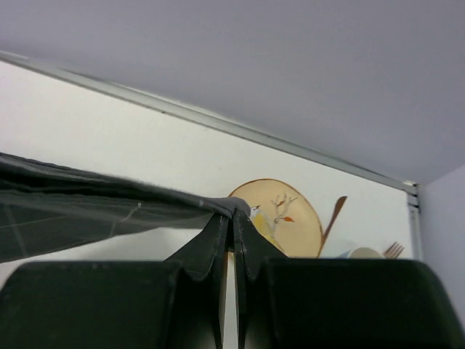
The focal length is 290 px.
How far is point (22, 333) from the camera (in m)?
0.029
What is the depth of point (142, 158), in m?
0.562
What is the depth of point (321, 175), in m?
0.634
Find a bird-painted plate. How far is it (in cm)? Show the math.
Position in the image: (283, 216)
Edges: (248, 181), (319, 252)
Size in the image = √((319 - 248)² + (252 - 181)²) = 100 px
Real size ≈ 19.1 cm
Depth = focal length · real size / size in the image = 290 · 19.1 / 100 = 55.4 cm
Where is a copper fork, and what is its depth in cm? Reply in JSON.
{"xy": [396, 249], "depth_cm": 58.0}
